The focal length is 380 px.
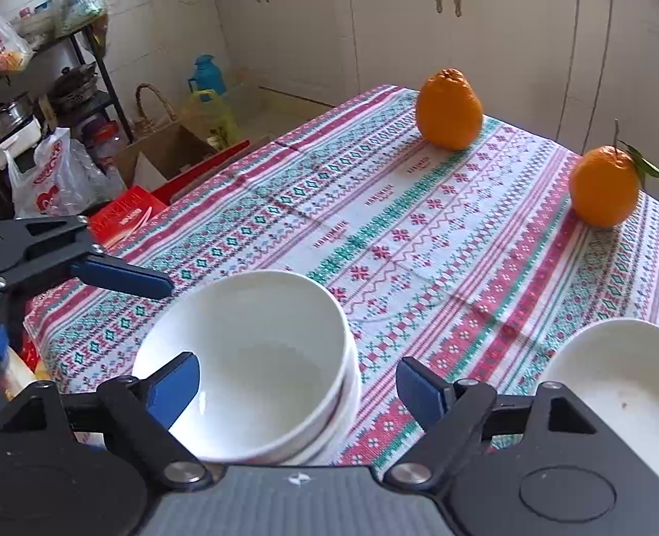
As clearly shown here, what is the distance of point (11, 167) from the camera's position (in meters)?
0.860

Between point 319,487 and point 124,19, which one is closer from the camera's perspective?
point 319,487

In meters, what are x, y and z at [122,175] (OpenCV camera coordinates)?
(-0.596, -0.272, 0.982)

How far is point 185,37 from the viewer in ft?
4.744

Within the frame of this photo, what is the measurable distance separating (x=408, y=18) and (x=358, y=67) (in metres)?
0.309

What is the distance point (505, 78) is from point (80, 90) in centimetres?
143.7

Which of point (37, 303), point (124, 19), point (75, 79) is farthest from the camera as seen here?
point (124, 19)

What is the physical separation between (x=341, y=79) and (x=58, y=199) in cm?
108.4

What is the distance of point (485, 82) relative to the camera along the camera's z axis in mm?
943

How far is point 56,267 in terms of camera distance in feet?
0.513

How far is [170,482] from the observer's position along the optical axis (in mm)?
50

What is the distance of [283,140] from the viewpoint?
0.453 metres

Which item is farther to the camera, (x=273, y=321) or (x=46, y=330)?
(x=46, y=330)

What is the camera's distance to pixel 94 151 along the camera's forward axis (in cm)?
122.2

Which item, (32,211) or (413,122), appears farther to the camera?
(32,211)

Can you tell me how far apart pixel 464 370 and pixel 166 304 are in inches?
9.39

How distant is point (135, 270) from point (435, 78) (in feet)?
1.141

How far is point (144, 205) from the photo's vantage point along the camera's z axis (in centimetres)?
63.1

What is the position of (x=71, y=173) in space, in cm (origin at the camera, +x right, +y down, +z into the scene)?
(-79.6, -30.1, 97.7)

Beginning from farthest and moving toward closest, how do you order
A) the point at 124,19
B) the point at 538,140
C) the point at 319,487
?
the point at 124,19 > the point at 538,140 > the point at 319,487

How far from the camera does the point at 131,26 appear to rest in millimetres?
1246

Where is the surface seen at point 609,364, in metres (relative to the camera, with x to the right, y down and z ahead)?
(0.194, 0.064, 0.207)

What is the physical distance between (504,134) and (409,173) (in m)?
0.164
